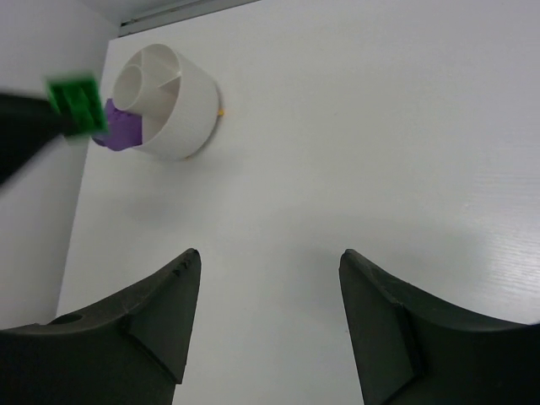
1. The white divided bowl at pixel (160, 86) is fixed in place. Closer to the camera or farther from it: which way does the square green brick at pixel (73, 96) have to go to reach it?
farther
2. Which side of the square green brick at pixel (73, 96) are the jaws on in the picture, left or right?
right
3. Say left or right: where is the gripper relative to the white divided bowl at pixel (160, 86) in the picture?
right
